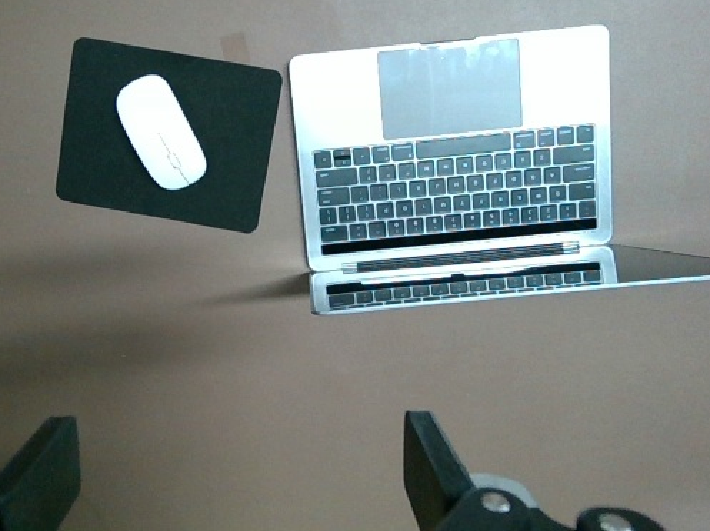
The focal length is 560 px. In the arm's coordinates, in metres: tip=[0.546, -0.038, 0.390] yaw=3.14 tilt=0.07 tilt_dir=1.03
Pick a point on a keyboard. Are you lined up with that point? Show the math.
Keyboard: at (495, 183)
Where the gripper would land: (283, 220)
Error right in the picture ≈ 0.208 m
Error up in the picture ≈ 0.034 m
Picture right, in the arm's axes = (cos(yaw), sin(yaw)) = (cos(3.14), sin(3.14)) = (-1.000, 0.002)
Picture up, in the arm's axes = (-sin(yaw), cos(yaw)) = (-0.002, -1.000)
Move = error right · picture right + error up · picture up = 0.208 · (-1.000, 0.002) + 0.034 · (-0.002, -1.000) = (-0.208, -0.034) m
Target = tip + move = (0.546, -0.038) + (-0.208, -0.034) = (0.338, -0.072) m
Length of the move = √((-0.208)² + (-0.034)²) = 0.211 m
Lined up (within 0.02 m)? 0.211 ≥ 0.02, so no
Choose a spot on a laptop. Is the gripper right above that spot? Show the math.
Laptop: at (453, 160)
Where the gripper would land: (283, 220)
Error right in the picture ≈ 0.167 m
Error up in the picture ≈ 0.057 m
Picture right, in the arm's axes = (cos(yaw), sin(yaw)) = (cos(3.14), sin(3.14)) = (-1.000, 0.002)
Picture up, in the arm's axes = (-sin(yaw), cos(yaw)) = (-0.002, -1.000)
Move = error right · picture right + error up · picture up = 0.167 · (-1.000, 0.002) + 0.057 · (-0.002, -1.000) = (-0.167, -0.057) m
Target = tip + move = (0.546, -0.038) + (-0.167, -0.057) = (0.379, -0.095) m
Length of the move = √((-0.167)² + (-0.057)²) = 0.176 m
Lined up (within 0.02 m)? 0.176 ≥ 0.02, so no
